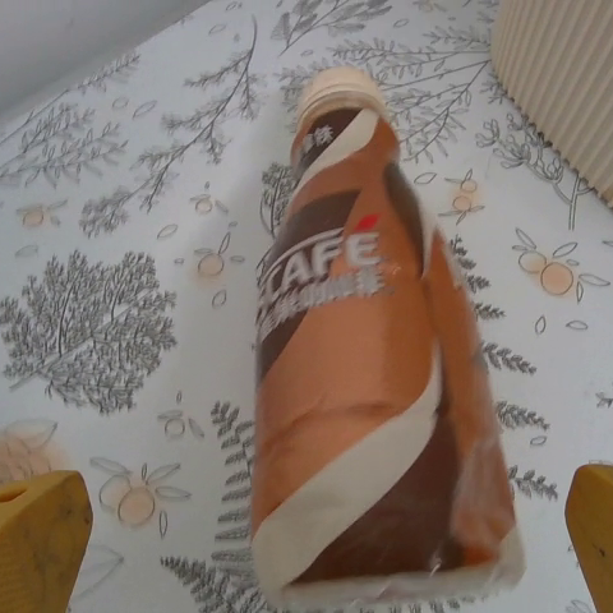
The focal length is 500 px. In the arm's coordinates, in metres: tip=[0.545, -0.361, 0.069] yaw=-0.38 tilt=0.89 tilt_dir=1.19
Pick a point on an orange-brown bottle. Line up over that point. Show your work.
Orange-brown bottle: at (383, 501)
Going straight down, the gripper lands at: (327, 493)
Error right in the image ≈ 0.009 m
Error up in the image ≈ -0.002 m
Image right, in the arm's axes = (cos(yaw), sin(yaw)) = (cos(-0.38), sin(-0.38)) = (0.929, -0.371)
Image up, in the arm's axes = (-sin(yaw), cos(yaw)) = (0.371, 0.929)
Move = error right × image right + error up × image up = 0.009 × (0.929, -0.371) + (-0.002) × (0.371, 0.929) = (0.008, -0.005) m
Target = tip + move = (0.545, -0.361) + (0.008, -0.005) = (0.553, -0.366) m
Distance to move = √(0.008² + (-0.005)²) = 0.009 m
Lined up before moving (within 0.02 m)? 0.009 < 0.02, so yes
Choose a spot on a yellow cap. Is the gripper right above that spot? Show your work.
Yellow cap: at (344, 79)
Going straight down, the gripper lands at: (327, 493)
Error right in the image ≈ 0.008 m
Error up in the image ≈ 0.138 m
Image right, in the arm's axes = (cos(yaw), sin(yaw)) = (cos(-0.38), sin(-0.38)) = (0.929, -0.371)
Image up, in the arm's axes = (-sin(yaw), cos(yaw)) = (0.371, 0.929)
Move = error right × image right + error up × image up = 0.008 × (0.929, -0.371) + 0.138 × (0.371, 0.929) = (0.059, 0.125) m
Target = tip + move = (0.545, -0.361) + (0.059, 0.125) = (0.604, -0.236) m
Distance to move = √(0.059² + 0.125²) = 0.138 m
Lined up (within 0.02 m)? 0.138 ≥ 0.02, so no
